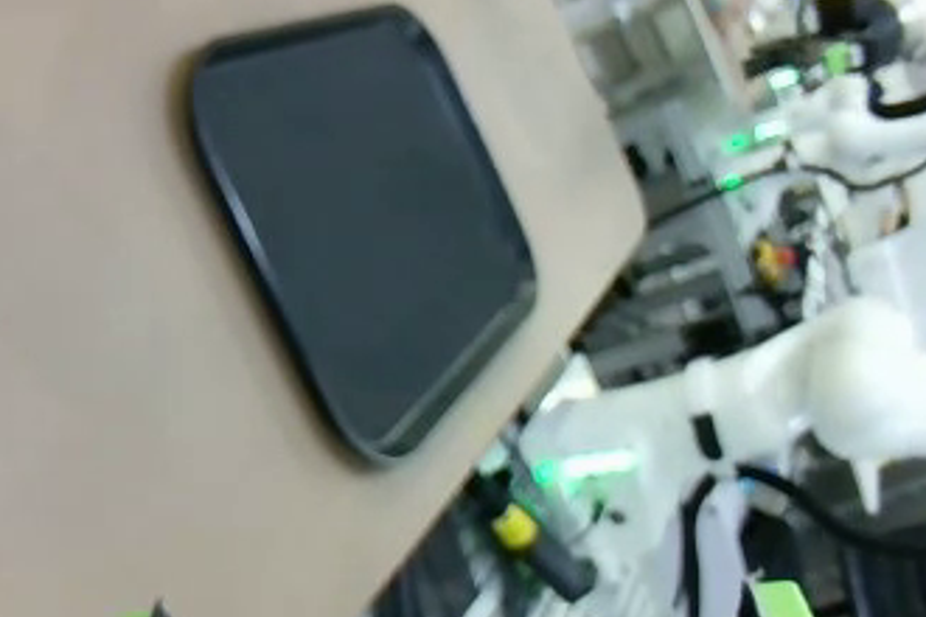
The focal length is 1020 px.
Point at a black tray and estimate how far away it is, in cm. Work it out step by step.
Location: (346, 158)
Opposite edges: (283, 30), (458, 394)
Size in pixels = sqrt((458 - 283)**2 + (394 - 30)**2) = 404 px
Actual size ~ 26.2 cm
Depth = focal length * actual size / size in pixels = 1020 * 26.2 / 404 = 66.1 cm
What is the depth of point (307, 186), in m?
0.609
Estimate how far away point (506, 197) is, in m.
0.820
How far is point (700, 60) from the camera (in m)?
2.485
